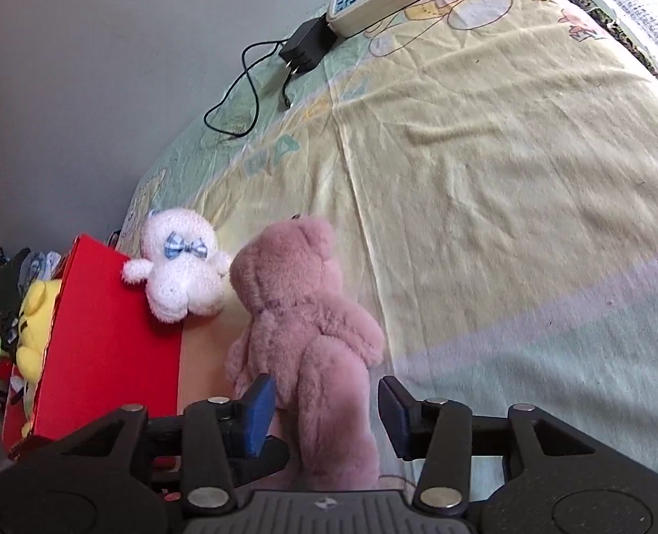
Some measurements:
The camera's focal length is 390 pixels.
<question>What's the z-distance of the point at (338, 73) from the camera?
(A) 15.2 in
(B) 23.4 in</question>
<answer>(A)</answer>
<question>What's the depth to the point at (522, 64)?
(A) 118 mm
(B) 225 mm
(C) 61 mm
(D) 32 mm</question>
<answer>(B)</answer>
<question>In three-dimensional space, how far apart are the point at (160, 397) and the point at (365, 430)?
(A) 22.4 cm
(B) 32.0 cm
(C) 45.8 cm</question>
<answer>(A)</answer>
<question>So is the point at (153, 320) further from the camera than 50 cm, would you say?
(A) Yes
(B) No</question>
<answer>(B)</answer>
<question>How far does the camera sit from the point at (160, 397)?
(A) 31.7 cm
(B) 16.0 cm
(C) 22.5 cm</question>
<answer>(A)</answer>
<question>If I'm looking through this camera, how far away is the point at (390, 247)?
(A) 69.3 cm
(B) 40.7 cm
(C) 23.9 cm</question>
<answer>(C)</answer>
